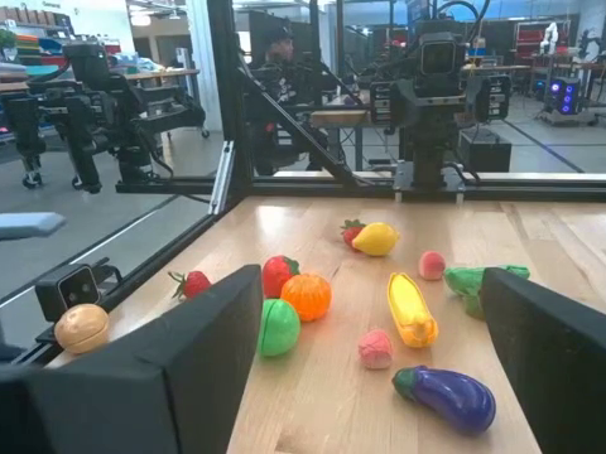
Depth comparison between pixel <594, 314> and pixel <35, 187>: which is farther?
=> Pixel <35, 187>
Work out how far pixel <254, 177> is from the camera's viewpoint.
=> Approx. 841 mm
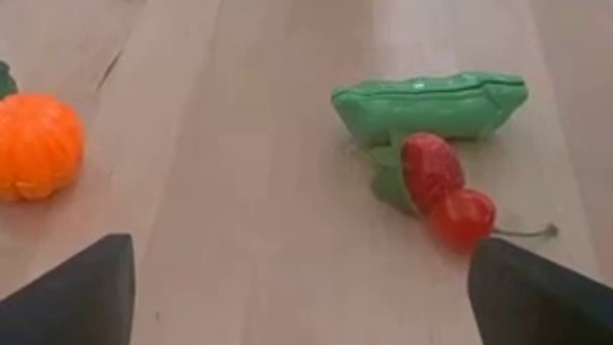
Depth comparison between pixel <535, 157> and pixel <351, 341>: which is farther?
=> Pixel <535, 157>
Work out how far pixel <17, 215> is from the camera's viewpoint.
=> Approx. 289 mm
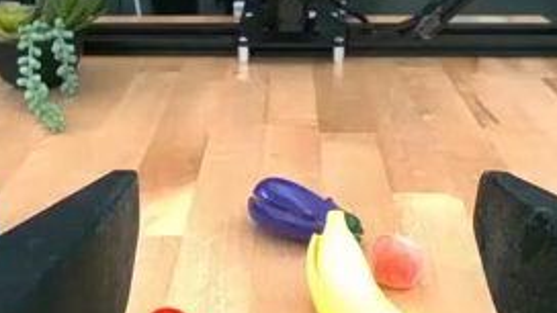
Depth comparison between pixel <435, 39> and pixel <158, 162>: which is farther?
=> Pixel <435, 39>
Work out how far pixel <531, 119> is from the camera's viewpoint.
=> Approx. 593 mm
